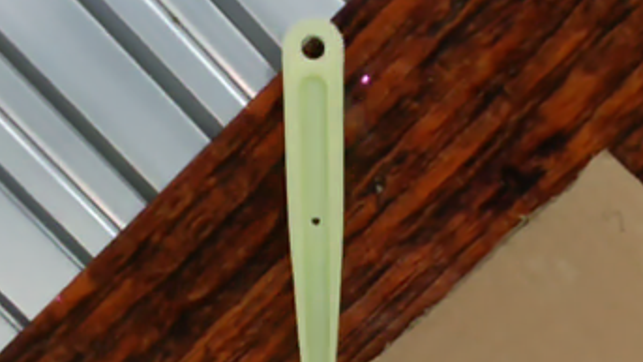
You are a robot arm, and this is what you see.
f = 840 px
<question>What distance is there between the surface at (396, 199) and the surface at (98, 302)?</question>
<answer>They're about 5.4 inches apart.</answer>
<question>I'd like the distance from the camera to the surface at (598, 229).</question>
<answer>I'd say 14.0 inches.</answer>
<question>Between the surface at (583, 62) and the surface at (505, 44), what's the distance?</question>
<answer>Around 1.3 inches, point to point.</answer>
